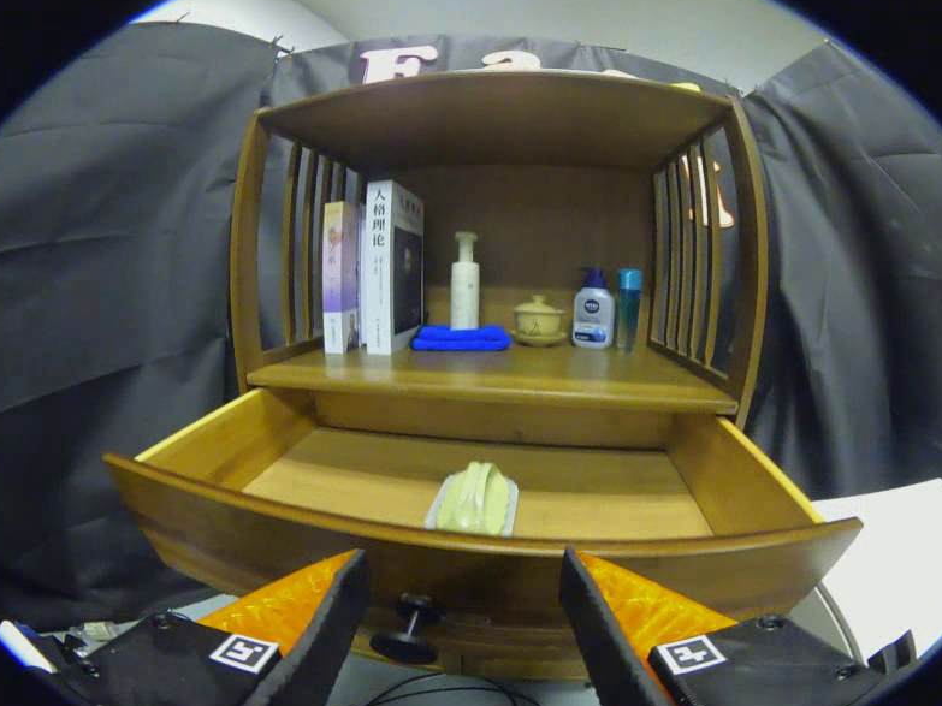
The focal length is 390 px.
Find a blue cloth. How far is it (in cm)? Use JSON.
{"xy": [436, 336], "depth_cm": 53.2}
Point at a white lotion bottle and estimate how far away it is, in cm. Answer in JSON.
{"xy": [468, 270], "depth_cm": 55.9}
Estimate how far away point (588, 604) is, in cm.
10.2
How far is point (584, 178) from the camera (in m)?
0.563
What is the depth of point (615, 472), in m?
0.425
